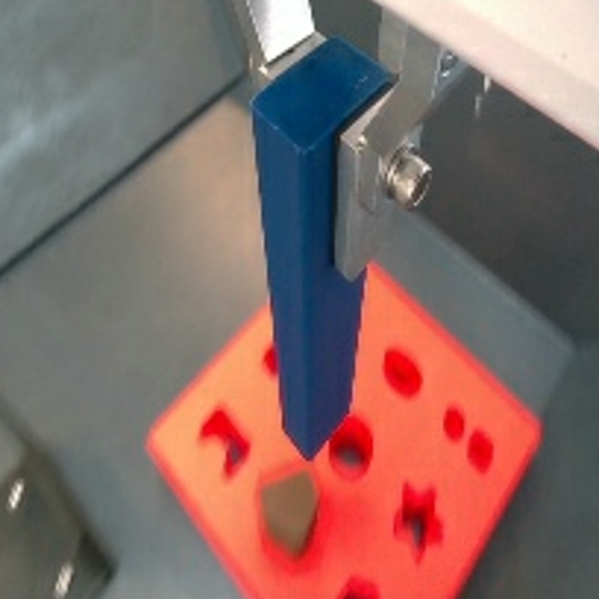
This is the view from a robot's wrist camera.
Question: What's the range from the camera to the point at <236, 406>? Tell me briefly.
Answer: 15.1 in from the camera.

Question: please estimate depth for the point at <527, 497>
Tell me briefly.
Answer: Roughly 14.8 in.

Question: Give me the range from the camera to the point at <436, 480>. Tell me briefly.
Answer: Depth: 14.0 in.

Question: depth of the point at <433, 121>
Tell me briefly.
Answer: Depth: 19.0 in.

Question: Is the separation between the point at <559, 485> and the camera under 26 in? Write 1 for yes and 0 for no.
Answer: 1

